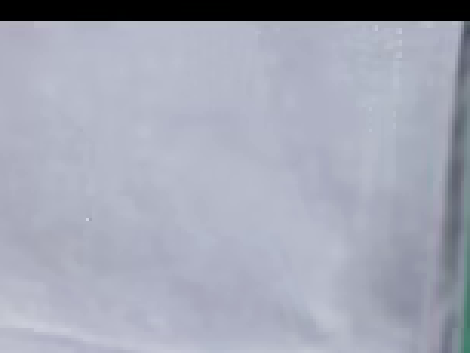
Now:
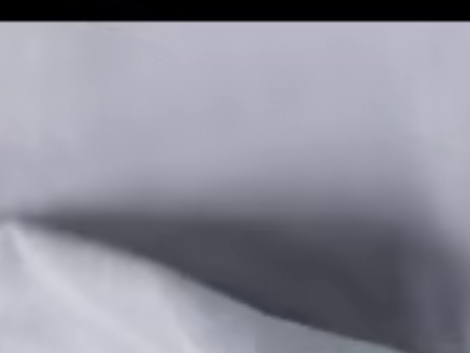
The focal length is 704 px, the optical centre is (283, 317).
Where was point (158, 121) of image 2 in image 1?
out of view
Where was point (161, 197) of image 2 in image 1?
out of view
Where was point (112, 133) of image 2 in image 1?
out of view
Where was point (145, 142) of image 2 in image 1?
out of view
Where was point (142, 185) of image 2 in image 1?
out of view
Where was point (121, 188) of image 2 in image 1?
out of view
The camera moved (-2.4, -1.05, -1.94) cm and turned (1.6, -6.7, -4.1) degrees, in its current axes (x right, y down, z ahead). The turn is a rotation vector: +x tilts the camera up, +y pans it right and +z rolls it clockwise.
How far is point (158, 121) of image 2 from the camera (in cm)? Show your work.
In image 1: out of view, so can't triangulate
Estimated depth ≈ 23.7 cm
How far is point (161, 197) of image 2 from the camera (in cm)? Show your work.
In image 1: out of view, so can't triangulate
Estimated depth ≈ 24.5 cm
